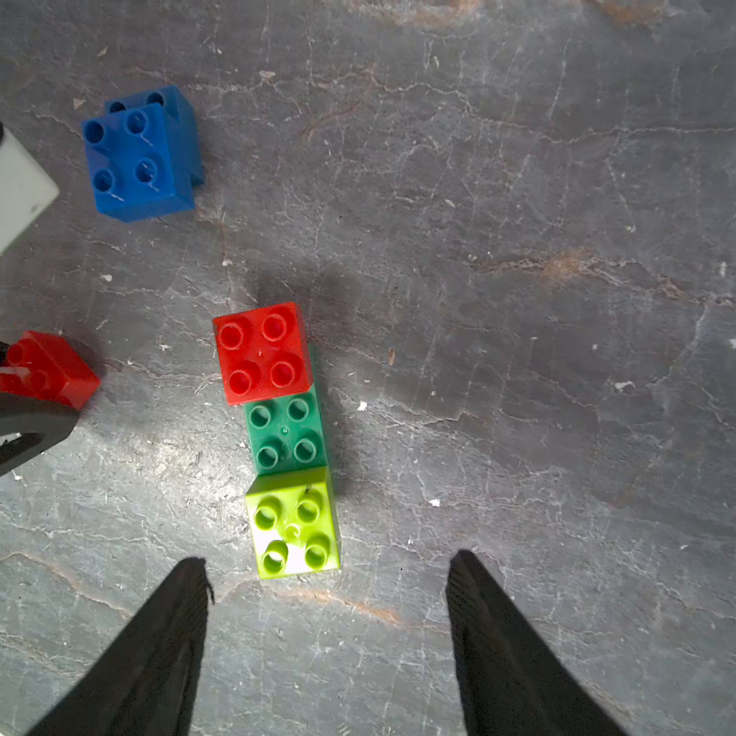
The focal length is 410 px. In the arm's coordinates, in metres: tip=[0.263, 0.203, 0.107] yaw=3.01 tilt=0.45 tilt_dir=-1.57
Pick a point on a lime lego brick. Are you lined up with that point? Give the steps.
Lime lego brick: at (289, 499)
Spot straight below the gripper: (336, 498)
Offset right in the image ≈ -0.018 m
Offset up in the image ≈ -0.001 m
Image right, in the arm's axes = (cos(yaw), sin(yaw)) = (cos(3.01), sin(3.01)) = (-0.991, 0.131)
Image up, in the arm's axes = (-sin(yaw), cos(yaw)) = (-0.131, -0.991)
Move = offset right × image right + offset up × image up = -0.018 × (-0.991, 0.131) + (-0.001) × (-0.131, -0.991) = (0.018, -0.001) m
New position = tip + move = (0.263, 0.203) + (0.018, -0.001) = (0.281, 0.202) m
Length of the move = √(0.018² + (-0.001)²) = 0.018 m
Lined up (within 0.02 m)? 0.018 < 0.02, so yes
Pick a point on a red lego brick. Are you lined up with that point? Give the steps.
Red lego brick: at (260, 338)
Spot straight below the gripper: (336, 498)
Offset right in the image ≈ -0.029 m
Offset up in the image ≈ 0.056 m
Image right, in the arm's axes = (cos(yaw), sin(yaw)) = (cos(3.01), sin(3.01)) = (-0.991, 0.131)
Image up, in the arm's axes = (-sin(yaw), cos(yaw)) = (-0.131, -0.991)
Move = offset right × image right + offset up × image up = -0.029 × (-0.991, 0.131) + 0.056 × (-0.131, -0.991) = (0.021, -0.059) m
New position = tip + move = (0.263, 0.203) + (0.021, -0.059) = (0.284, 0.144) m
Length of the move = √(0.021² + (-0.059)²) = 0.063 m
Lined up (within 0.02 m)? 0.063 ≥ 0.02, so no
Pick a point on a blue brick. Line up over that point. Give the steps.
Blue brick: at (141, 141)
Spot straight below the gripper: (336, 498)
Offset right in the image ≈ -0.072 m
Offset up in the image ≈ 0.122 m
Image right, in the arm's axes = (cos(yaw), sin(yaw)) = (cos(3.01), sin(3.01)) = (-0.991, 0.131)
Image up, in the arm's axes = (-sin(yaw), cos(yaw)) = (-0.131, -0.991)
Move = offset right × image right + offset up × image up = -0.072 × (-0.991, 0.131) + 0.122 × (-0.131, -0.991) = (0.055, -0.130) m
New position = tip + move = (0.263, 0.203) + (0.055, -0.130) = (0.318, 0.073) m
Length of the move = √(0.055² + (-0.130)²) = 0.141 m
Lined up already (within 0.02 m)? 0.141 ≥ 0.02, so no
